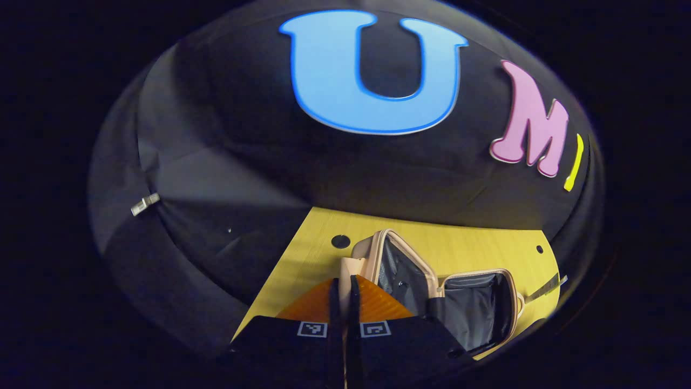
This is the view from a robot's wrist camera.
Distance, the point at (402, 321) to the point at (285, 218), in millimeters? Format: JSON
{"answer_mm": 556}
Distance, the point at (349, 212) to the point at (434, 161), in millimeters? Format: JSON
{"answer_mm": 353}
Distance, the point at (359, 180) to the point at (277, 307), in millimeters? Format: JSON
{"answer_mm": 399}
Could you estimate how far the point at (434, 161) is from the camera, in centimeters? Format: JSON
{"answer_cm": 32.3}
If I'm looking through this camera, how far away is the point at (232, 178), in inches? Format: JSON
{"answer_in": 16.5}
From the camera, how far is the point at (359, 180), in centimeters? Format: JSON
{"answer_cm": 41.8}
